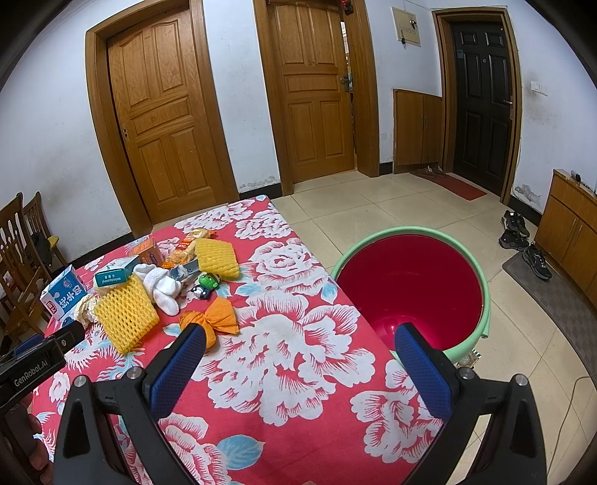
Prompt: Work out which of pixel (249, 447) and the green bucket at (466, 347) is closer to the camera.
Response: Depth-wise, of pixel (249, 447) and the green bucket at (466, 347), the nearer is pixel (249, 447).

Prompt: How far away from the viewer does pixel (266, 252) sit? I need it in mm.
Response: From where the picture was taken, pixel (266, 252) is about 330 millimeters away.

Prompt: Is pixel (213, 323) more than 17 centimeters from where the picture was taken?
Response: yep

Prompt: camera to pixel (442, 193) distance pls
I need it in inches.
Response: From the lens, pixel (442, 193) is about 66.1 inches away.

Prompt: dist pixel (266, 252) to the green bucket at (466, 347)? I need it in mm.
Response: The straight-line distance between pixel (266, 252) and the green bucket at (466, 347) is 293 millimeters.

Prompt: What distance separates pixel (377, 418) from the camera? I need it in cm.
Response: The camera sees pixel (377, 418) at a depth of 13.9 centimeters.

